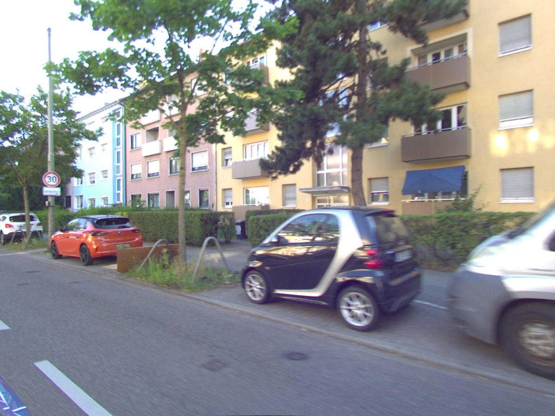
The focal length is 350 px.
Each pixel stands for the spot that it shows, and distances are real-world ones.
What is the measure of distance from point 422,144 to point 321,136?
5723 mm

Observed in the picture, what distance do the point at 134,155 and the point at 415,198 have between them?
84.4ft

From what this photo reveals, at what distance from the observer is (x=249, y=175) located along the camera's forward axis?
20936 millimetres

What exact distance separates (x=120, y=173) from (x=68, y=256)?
25.4 m

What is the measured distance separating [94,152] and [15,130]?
24.4m

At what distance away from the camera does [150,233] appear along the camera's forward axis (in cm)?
1579

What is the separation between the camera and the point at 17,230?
678 inches

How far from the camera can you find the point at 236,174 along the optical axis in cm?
2167

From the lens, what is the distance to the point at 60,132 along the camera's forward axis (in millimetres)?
15786

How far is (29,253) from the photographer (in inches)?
541

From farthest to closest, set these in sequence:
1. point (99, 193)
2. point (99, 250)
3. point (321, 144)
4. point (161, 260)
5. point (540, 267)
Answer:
point (99, 193)
point (321, 144)
point (99, 250)
point (161, 260)
point (540, 267)

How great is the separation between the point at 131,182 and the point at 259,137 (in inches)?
650

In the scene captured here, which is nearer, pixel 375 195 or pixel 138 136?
pixel 375 195

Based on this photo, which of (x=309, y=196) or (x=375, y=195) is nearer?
(x=375, y=195)

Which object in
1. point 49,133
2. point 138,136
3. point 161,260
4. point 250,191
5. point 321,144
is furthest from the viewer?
point 138,136

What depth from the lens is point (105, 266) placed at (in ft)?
32.5

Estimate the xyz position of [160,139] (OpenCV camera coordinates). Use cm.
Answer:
(-996, -564, 2900)

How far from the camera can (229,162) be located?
23.7 meters

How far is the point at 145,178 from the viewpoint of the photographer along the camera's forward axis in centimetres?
3057

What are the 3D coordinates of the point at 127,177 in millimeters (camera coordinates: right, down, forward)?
(-14384, -2866, 32666)

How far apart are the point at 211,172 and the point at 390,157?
1314cm

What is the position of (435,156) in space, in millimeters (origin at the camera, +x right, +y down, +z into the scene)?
(6394, -2018, 14209)
